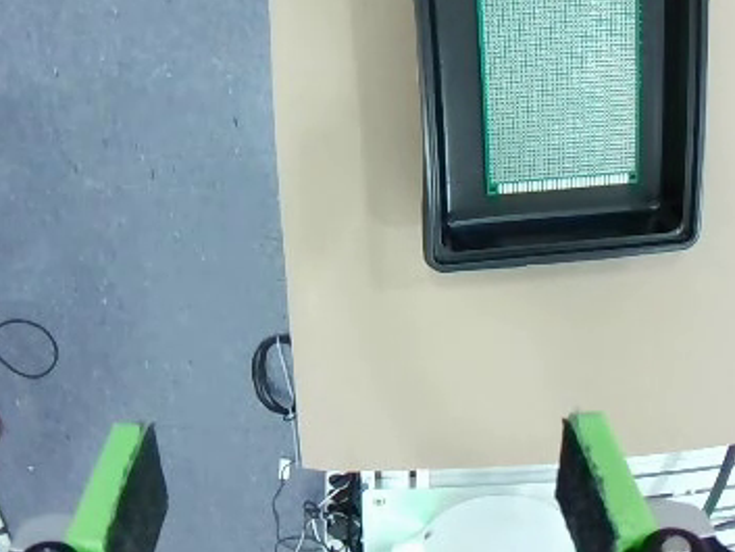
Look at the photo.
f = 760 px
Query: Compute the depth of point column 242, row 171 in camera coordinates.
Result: ~1.285 metres
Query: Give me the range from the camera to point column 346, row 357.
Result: ~0.420 metres
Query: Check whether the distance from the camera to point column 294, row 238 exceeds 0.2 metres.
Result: Yes
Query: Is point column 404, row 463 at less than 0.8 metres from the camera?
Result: Yes
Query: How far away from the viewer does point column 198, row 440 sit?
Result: ~1.563 metres
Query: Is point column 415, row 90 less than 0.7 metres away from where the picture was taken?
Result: Yes
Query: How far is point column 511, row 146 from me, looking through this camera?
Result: ~0.363 metres
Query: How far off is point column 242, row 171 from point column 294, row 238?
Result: ~0.929 metres
